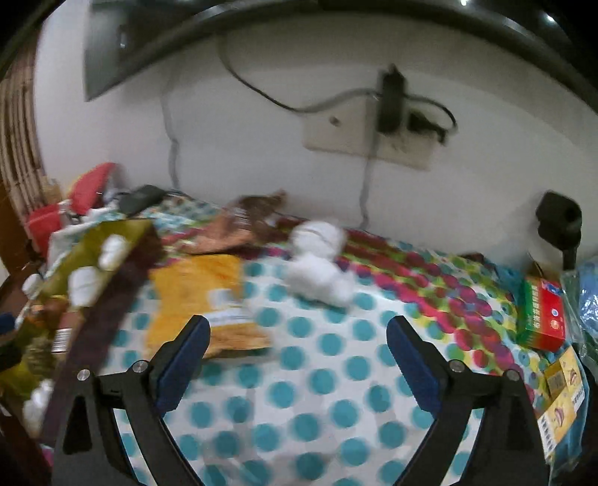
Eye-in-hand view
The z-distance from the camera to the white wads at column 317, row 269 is 22.1 centimeters.
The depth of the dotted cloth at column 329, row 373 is 18.0 centimeters.
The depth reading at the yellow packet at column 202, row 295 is 18.7 centimeters.
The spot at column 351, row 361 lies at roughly 18.8 centimeters from the camera.
